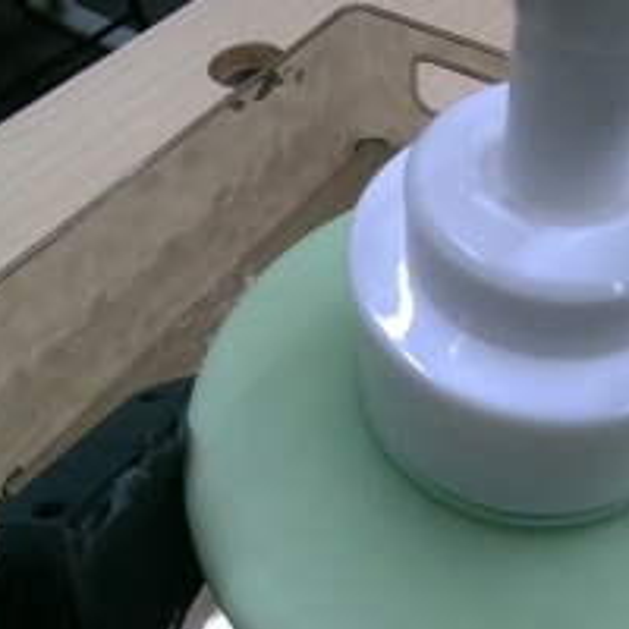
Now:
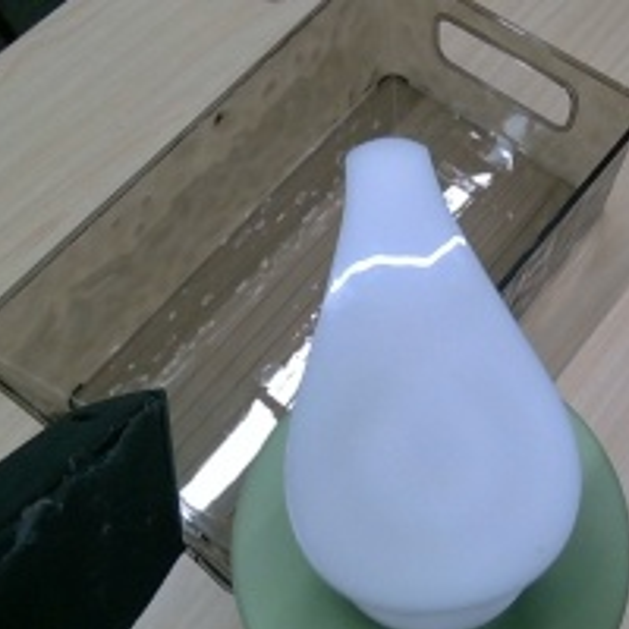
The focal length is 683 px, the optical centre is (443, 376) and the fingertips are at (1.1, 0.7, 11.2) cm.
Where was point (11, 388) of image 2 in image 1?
out of view
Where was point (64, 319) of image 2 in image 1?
[4, 378]
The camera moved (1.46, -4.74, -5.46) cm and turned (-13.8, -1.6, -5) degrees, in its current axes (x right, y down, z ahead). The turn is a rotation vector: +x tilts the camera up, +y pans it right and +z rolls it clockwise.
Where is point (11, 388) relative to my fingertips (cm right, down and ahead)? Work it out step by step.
Same point in image 1: out of view, so can't triangulate
Estimated depth ≈ 25.7 cm
Right of the camera ≈ -16.4 cm
Down from the camera ≈ 0.5 cm
From the fingertips = (right, down, depth) - fingertips = (-16.4, 0.5, 25.7) - (1.1, 0.7, 11.2) = (-17.5, -0.2, 14.5) cm
Between the fingers? no
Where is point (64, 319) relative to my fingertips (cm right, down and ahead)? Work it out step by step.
Same point in image 1: (4, 378)
Lens distortion: small
Corrected for the turn = (4, 378) rotated by (13.8, 1.6, 5) degrees = (24, 173)
Disparity in y = 173 - 319 = -146 px
Pixels from centre = 173 - 376 = -203 px
Depth = (focal length × move down - pixels from centre × move ahead) / disparity = (683 × (-4.74) - (-203) × (-5.46)) / (-146) = (-3237.42 - 1108.38) / (-146) = -4345.8 / (-146) = 29.8 cm
Right of the camera ≈ -16.7 cm
Down from the camera ≈ -2.5 cm
From the fingertips = (right, down, depth) - fingertips = (-16.7, -2.5, 29.8) - (1.1, 0.7, 11.2) = (-17.8, -3.2, 18.6) cm
Between the fingers? no
